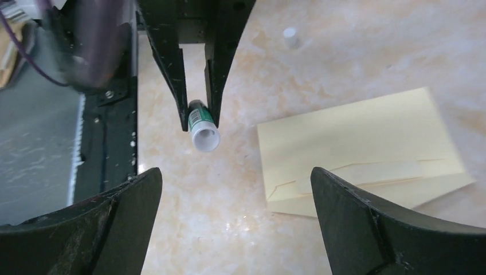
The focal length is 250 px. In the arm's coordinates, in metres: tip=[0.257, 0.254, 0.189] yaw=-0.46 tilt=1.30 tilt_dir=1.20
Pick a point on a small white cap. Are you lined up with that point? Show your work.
Small white cap: pixel (206, 138)
Going straight down, the gripper lands at: (277, 212)
Offset right in the picture ≈ -0.026 m
Offset up in the picture ≈ 0.031 m
Picture right, in the arm's axes = (cos(yaw), sin(yaw)) = (cos(-0.46), sin(-0.46)) = (0.896, -0.444)
Picture up, in the arm's axes = (-sin(yaw), cos(yaw)) = (0.444, 0.896)
Move = offset right × picture right + offset up × picture up = -0.026 × (0.896, -0.444) + 0.031 × (0.444, 0.896) = (-0.010, 0.039) m
Goal = tip + move = (0.257, 0.254) + (-0.010, 0.039) = (0.247, 0.293) m
Length of the move = √((-0.010)² + 0.039²) = 0.040 m
Lined up (within 0.02 m)? 0.040 ≥ 0.02, so no
